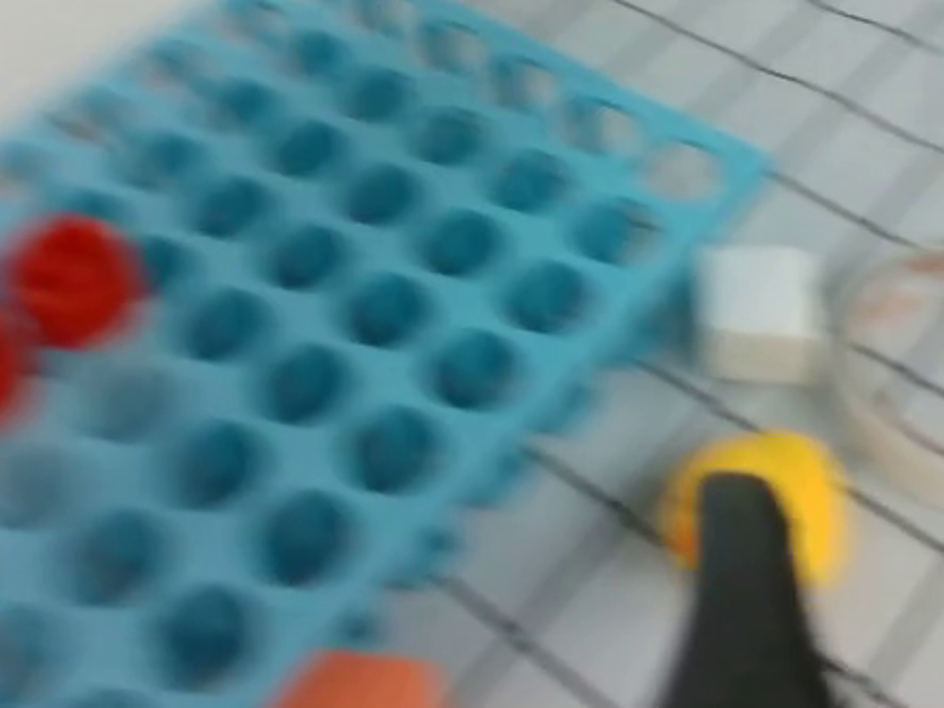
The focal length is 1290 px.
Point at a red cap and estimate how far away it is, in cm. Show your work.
Location: (73, 280)
Opposite edges: (27, 318), (123, 239)
Size in the image = sqrt((123 - 27)**2 + (318 - 239)**2) = 124 px
True size ~ 3.5 cm
Distance = focal length * true size / size in the image = 1290 * 3.5 / 124 = 36.4 cm
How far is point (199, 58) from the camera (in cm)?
45.1
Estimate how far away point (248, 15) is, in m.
0.469
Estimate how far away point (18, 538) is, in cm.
32.7
